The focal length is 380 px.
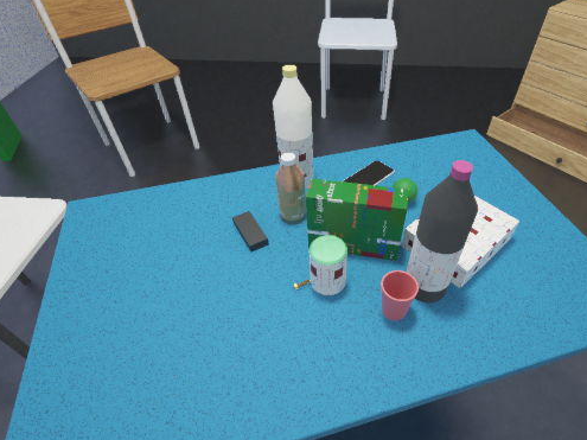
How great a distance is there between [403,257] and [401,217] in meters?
0.14

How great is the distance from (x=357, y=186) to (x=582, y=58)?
1828mm

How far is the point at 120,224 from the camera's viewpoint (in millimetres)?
967

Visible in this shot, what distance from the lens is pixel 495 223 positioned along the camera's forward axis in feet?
2.64

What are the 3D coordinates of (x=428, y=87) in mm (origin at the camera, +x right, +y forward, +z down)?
(967, 2639, -945)

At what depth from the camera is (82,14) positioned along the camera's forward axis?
6.312 feet

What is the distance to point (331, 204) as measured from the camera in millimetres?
754

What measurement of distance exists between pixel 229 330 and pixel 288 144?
0.44 meters

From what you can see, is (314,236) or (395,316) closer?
(395,316)

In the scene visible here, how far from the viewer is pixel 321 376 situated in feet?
2.17

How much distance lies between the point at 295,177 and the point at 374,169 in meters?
0.31

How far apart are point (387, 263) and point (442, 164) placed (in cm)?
41.0

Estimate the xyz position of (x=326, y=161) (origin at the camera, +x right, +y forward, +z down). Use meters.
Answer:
(0.099, 1.095, -0.168)

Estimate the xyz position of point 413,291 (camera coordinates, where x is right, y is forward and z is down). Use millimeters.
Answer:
(225, 694, 133)

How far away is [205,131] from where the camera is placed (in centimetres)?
238.4

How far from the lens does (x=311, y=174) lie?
100.3 centimetres

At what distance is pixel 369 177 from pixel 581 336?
1.935 ft

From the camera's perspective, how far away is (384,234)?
776 millimetres

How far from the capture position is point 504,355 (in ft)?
2.16
